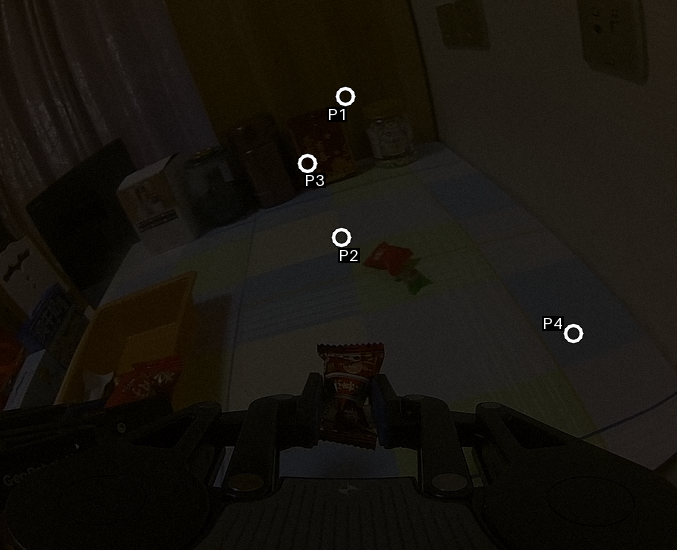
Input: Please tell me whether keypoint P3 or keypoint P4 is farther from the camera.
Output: Keypoint P3.
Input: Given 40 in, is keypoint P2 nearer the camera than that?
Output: Yes.
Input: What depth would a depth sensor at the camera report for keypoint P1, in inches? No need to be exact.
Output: Roughly 28 in.
